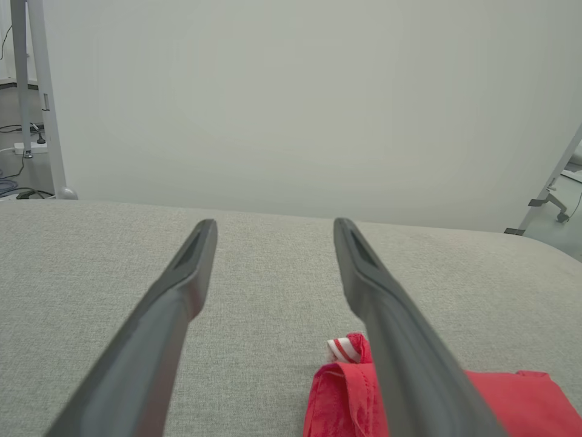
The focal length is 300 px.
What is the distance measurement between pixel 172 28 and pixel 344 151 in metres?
0.435

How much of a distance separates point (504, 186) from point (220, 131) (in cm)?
72.3

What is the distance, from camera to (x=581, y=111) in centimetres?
70.6

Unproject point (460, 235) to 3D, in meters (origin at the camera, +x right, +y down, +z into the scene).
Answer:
(0.319, 0.032, 0.586)

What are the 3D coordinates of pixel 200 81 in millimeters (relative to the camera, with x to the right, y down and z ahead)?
(-183, -280, 576)

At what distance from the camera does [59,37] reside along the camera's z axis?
50.1 cm

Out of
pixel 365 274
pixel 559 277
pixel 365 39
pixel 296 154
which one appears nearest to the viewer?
pixel 365 274

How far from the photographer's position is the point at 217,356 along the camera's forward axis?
242 millimetres

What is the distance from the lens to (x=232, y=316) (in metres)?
0.279

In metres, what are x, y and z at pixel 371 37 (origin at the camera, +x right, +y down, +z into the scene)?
(0.157, -0.353, 0.576)

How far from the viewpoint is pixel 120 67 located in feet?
1.776

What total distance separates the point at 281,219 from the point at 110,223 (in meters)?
0.253

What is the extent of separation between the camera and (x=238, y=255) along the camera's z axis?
14.19 inches

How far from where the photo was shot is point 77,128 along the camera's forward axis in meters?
0.590

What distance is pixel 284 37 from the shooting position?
1.821 ft

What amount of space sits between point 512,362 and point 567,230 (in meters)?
2.445

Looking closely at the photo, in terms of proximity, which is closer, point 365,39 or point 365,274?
point 365,274

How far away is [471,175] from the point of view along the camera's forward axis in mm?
762

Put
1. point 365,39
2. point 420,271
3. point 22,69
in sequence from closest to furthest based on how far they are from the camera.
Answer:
1. point 420,271
2. point 365,39
3. point 22,69

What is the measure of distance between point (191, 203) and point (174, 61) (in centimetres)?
31.8

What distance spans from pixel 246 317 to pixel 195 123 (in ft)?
1.572

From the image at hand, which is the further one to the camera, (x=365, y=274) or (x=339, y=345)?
(x=339, y=345)
